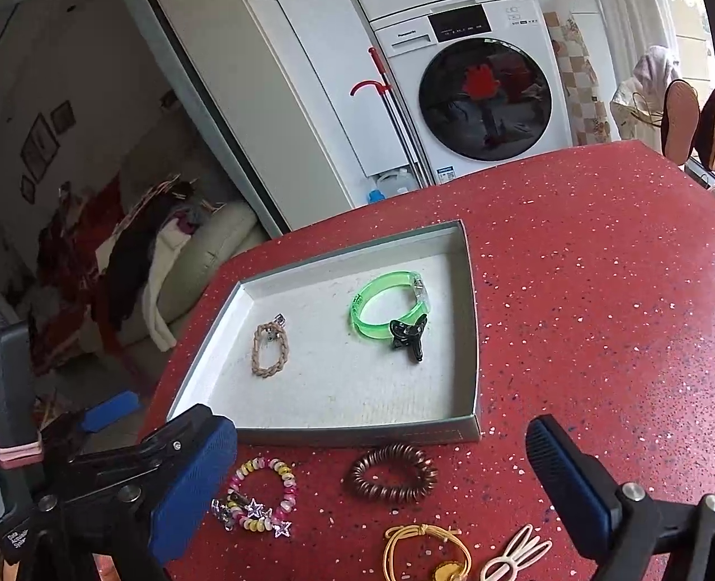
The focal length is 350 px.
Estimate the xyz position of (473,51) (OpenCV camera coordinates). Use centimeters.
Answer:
(38.1, -85.3, 94.3)

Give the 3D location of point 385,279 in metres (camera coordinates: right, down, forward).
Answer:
(0.027, -0.011, 0.338)

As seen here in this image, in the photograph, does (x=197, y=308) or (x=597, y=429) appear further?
(x=197, y=308)

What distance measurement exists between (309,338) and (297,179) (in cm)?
90.3

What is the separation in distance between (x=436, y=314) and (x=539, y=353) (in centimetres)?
9.7

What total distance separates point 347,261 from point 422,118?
1015 millimetres

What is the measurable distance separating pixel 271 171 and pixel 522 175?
904 millimetres

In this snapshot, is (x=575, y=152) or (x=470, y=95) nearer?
(x=575, y=152)

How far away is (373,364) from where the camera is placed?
10.98 inches

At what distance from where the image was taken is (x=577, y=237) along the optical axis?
28.7cm

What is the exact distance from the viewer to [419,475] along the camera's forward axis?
188 mm

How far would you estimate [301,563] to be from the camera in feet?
0.571

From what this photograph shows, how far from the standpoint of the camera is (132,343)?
1150 millimetres

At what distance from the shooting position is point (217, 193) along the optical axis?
1.296m

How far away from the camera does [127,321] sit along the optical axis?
1.087 metres

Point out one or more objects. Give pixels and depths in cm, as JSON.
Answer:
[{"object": "red table", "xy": [640, 330], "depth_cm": 18.8}]

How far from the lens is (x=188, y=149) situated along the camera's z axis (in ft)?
4.483

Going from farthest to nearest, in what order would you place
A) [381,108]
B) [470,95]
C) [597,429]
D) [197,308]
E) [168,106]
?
1. [168,106]
2. [381,108]
3. [470,95]
4. [197,308]
5. [597,429]
